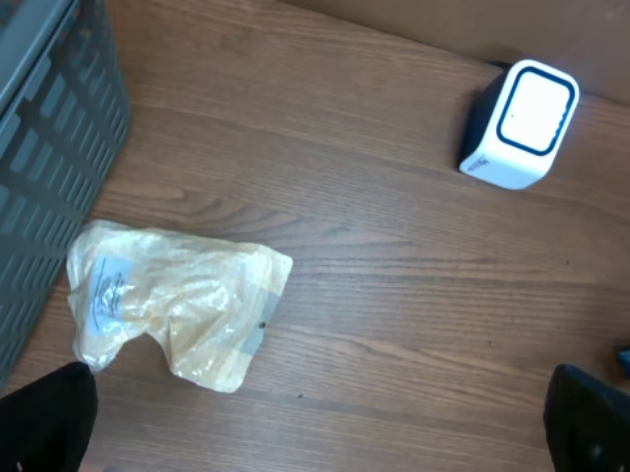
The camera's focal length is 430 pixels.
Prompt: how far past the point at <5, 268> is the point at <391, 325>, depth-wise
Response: By about 206 millimeters.

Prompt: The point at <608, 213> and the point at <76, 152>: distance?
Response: roughly 617 millimeters

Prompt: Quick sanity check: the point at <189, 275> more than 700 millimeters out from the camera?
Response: No.

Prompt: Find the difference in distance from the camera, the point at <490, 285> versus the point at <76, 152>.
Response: It's 198 millimeters farther away.

